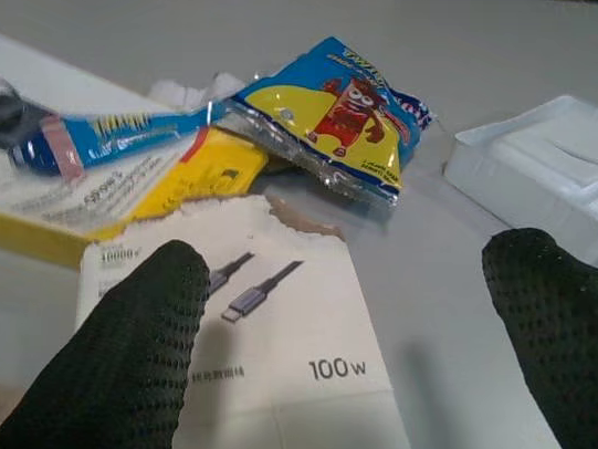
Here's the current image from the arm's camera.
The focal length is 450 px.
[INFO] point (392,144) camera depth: 23.8 centimeters.
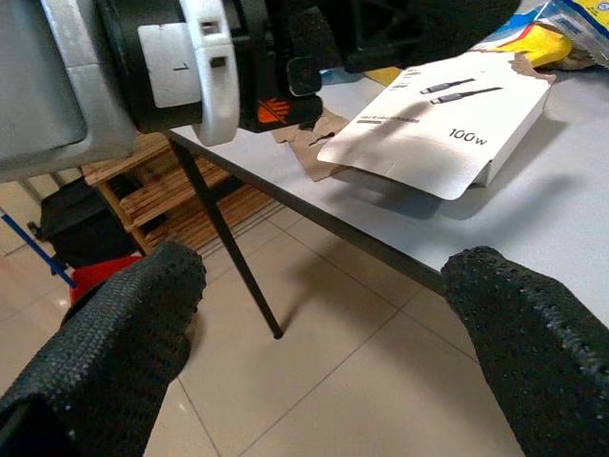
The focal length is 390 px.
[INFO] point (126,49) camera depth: 10.3 centimeters.
